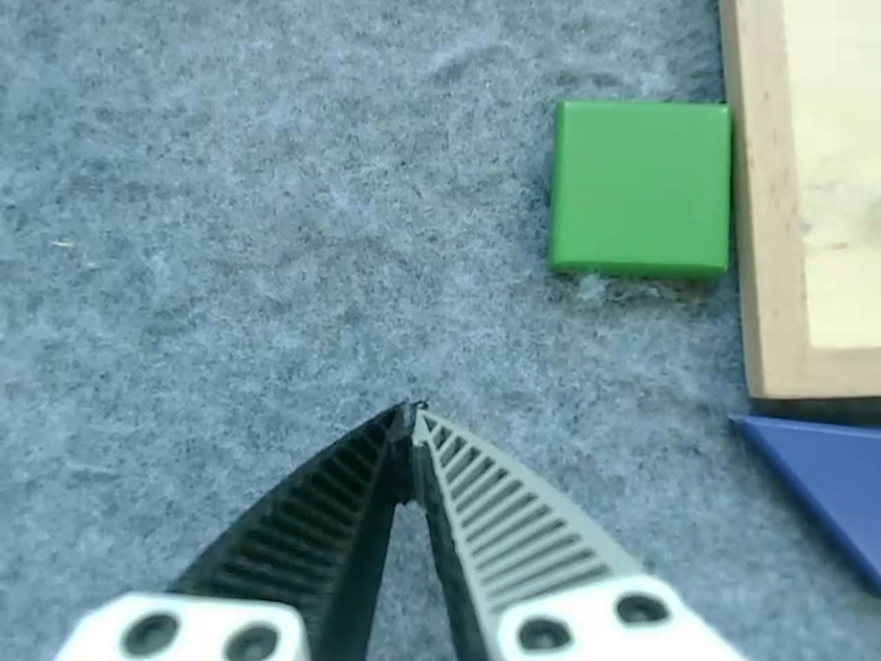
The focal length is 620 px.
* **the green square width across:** 3.4 cm
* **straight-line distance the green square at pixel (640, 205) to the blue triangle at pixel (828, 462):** 6.0 cm
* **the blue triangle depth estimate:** 11.7 cm
